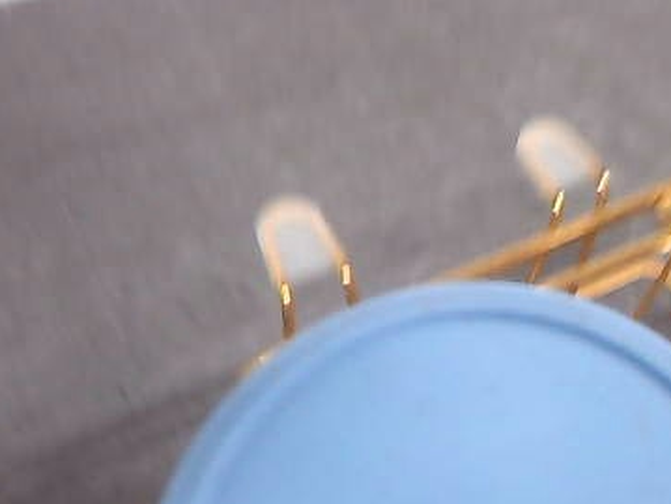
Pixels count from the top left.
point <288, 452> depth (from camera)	7 centimeters
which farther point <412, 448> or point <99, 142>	point <99, 142>
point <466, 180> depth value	44 centimeters
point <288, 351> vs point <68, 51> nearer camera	point <288, 351>
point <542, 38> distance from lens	51 centimeters
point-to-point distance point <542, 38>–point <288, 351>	47 centimeters
